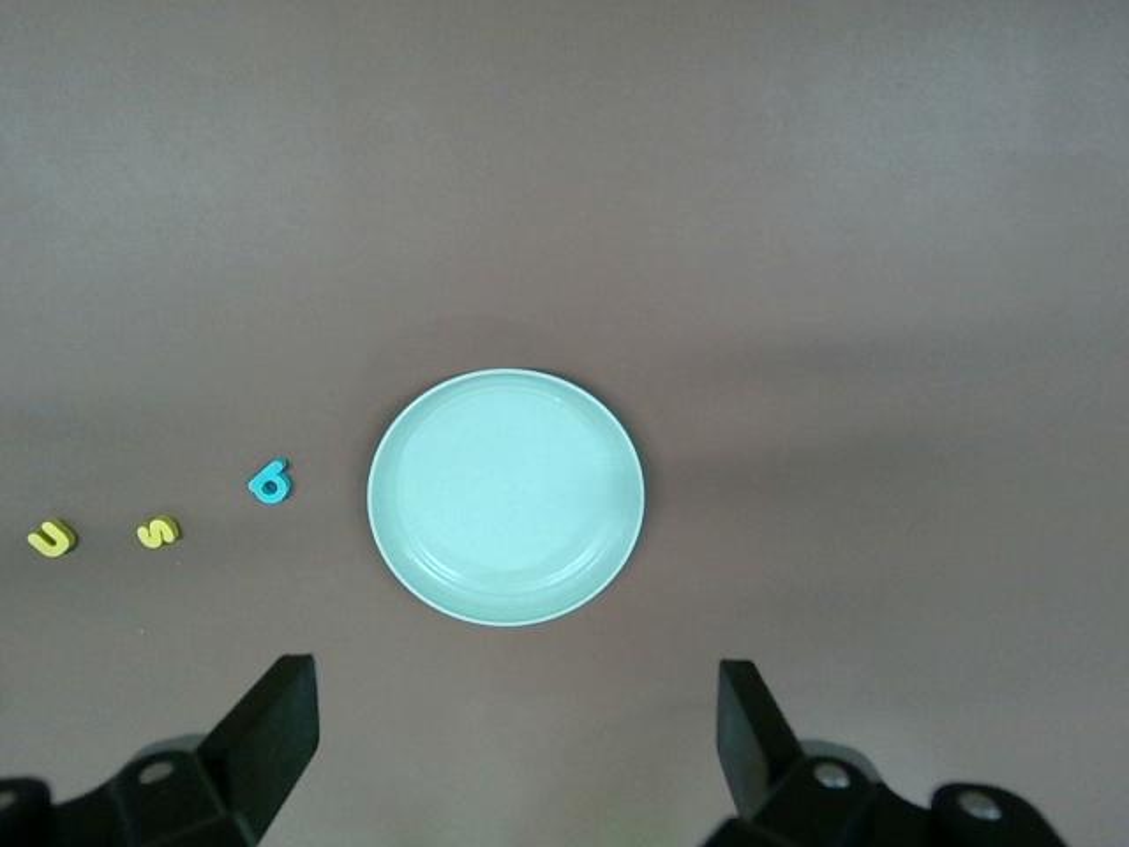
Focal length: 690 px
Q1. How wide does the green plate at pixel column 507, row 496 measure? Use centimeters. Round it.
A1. 20 cm

